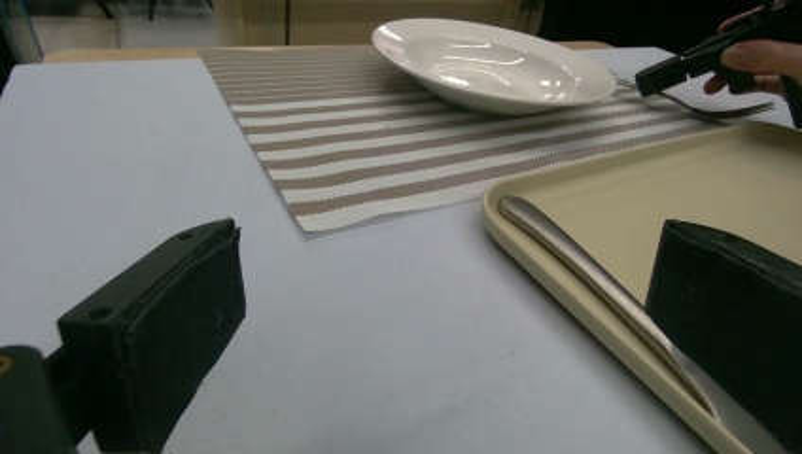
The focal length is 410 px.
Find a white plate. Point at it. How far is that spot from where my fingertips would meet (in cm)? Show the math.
Where the fingertips would meet: at (437, 234), depth ≈ 11.2 cm
White plate: at (496, 70), depth ≈ 41.3 cm
Forward = object depth - fingertip depth = 41.3 - 11.2 = 30.1 cm
Right of the fingertips ≈ 8.6 cm
Down from the fingertips ≈ -16.0 cm
Total distance = √(forward² + right² + down²) = √(30.1² + 8.6² + (-16.0)²) = 35.2 cm
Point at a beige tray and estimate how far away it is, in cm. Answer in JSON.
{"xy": [717, 178], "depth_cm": 30.3}
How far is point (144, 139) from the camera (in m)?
0.24
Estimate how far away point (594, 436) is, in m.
0.14
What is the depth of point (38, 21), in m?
2.30
